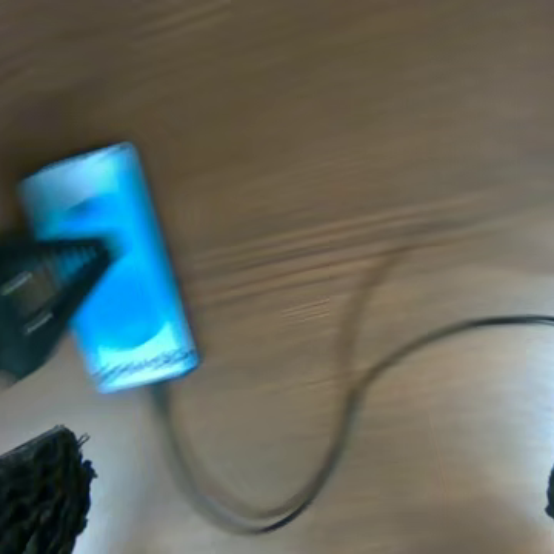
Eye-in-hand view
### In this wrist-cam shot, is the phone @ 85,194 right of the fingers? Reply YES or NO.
NO

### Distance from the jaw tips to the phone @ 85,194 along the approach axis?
The forward offset of the phone @ 85,194 from the gripper's fingertips along the gripper's axis is 9.7 inches.

